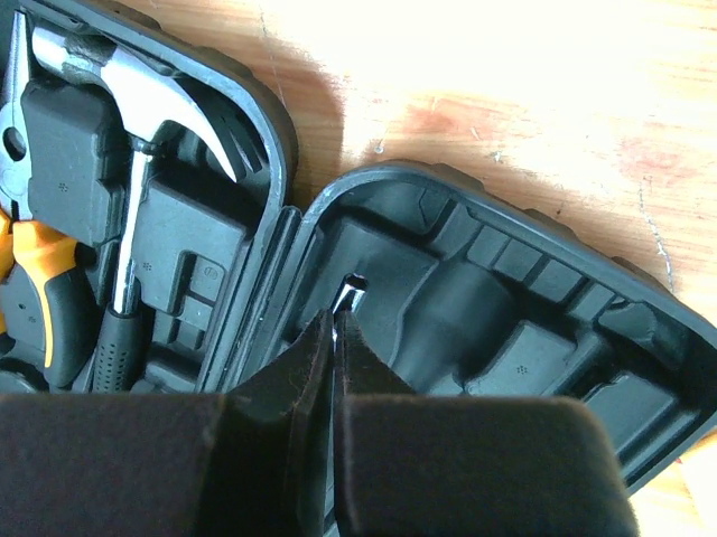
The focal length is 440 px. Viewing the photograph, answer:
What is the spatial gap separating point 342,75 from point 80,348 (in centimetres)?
16.7

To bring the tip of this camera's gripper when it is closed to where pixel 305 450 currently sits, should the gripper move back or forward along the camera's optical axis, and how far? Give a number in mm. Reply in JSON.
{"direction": "back", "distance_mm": 91}

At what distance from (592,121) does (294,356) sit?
0.368ft

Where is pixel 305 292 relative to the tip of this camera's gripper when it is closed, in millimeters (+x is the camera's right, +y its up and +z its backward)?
(-11, 10, -5)

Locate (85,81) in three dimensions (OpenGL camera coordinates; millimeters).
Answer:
(-85, 58, -135)

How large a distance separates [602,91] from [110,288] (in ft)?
0.657

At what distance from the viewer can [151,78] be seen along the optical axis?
127mm

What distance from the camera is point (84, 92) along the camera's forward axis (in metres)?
0.138

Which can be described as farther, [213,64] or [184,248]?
[184,248]

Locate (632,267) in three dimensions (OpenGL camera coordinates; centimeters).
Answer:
(9.4, -0.1, -14.6)

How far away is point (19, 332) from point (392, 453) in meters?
0.235

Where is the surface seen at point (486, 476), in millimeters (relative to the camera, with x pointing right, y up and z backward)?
(9, -15, -30)

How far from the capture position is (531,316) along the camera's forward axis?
5.75 inches

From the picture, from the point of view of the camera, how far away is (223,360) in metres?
0.167

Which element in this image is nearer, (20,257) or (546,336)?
(546,336)

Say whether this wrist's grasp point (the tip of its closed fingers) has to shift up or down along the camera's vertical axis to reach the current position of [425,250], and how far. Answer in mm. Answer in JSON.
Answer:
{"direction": "up", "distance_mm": 25}

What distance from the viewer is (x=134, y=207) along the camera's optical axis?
153mm

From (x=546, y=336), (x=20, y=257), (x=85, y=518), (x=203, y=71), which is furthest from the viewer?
(x=20, y=257)

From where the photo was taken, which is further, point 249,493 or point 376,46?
point 376,46

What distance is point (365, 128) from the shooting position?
0.480 ft

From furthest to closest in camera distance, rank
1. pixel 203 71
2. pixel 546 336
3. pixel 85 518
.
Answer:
pixel 546 336 > pixel 203 71 > pixel 85 518

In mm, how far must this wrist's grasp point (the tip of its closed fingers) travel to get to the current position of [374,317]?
19

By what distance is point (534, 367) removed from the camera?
147 mm

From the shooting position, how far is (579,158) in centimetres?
13.7

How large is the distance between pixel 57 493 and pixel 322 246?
0.380ft

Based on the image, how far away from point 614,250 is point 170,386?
0.193 meters

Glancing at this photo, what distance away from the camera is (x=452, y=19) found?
126 millimetres
